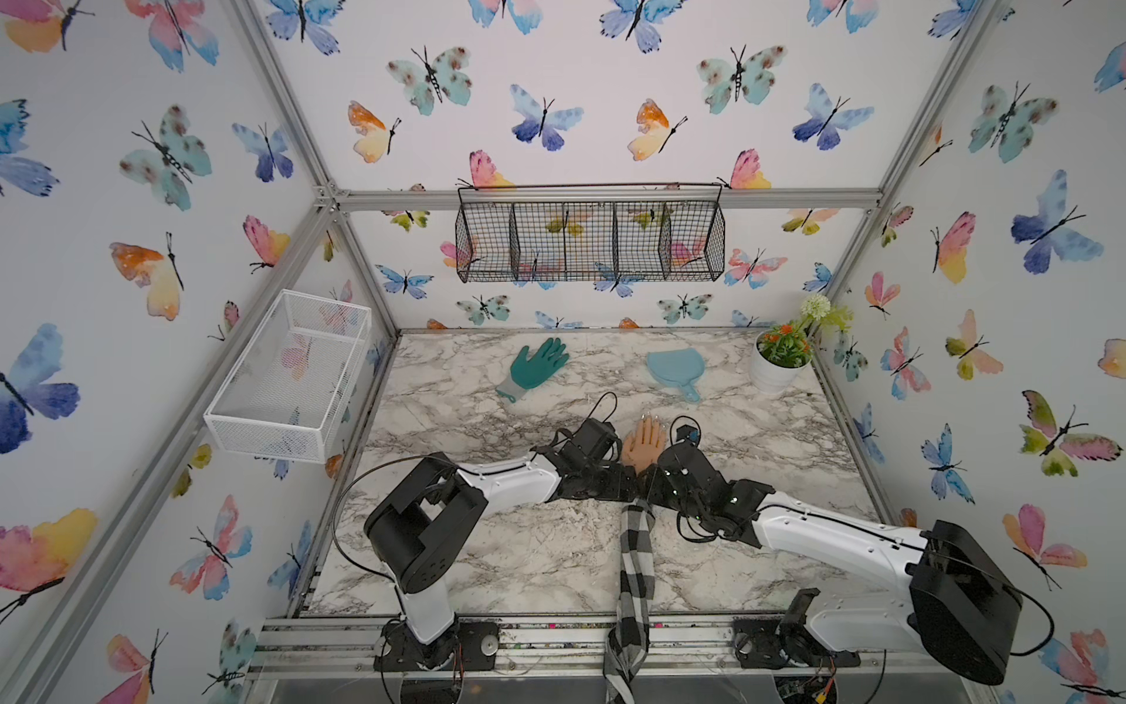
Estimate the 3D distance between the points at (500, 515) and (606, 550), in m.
0.225
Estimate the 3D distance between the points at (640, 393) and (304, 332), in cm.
73.1
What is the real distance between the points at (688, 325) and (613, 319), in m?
0.221
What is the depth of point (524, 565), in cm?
84.4
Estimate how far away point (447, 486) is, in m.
0.521
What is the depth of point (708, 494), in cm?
64.0
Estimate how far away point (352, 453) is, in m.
1.053
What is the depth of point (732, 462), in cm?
98.3
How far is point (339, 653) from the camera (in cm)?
76.2
